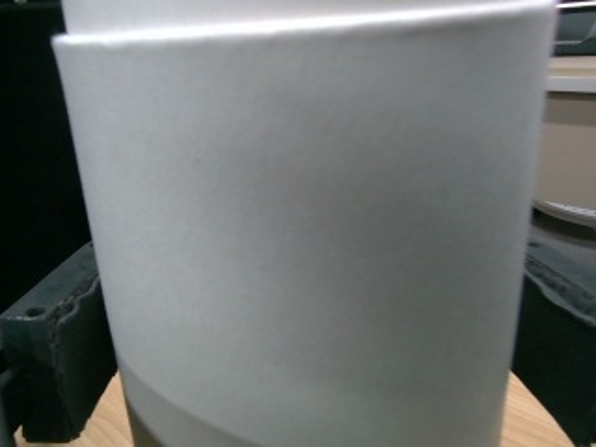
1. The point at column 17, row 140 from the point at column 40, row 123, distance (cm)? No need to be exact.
It comes to 7 centimeters.
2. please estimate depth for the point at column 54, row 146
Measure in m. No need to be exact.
That's 1.12 meters.
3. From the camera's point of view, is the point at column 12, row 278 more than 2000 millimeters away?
no
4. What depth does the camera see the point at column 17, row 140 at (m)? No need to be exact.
Estimated at 1.04 meters.
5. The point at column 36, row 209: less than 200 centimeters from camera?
yes
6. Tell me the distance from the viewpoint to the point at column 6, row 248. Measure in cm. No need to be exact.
Roughly 110 centimeters.
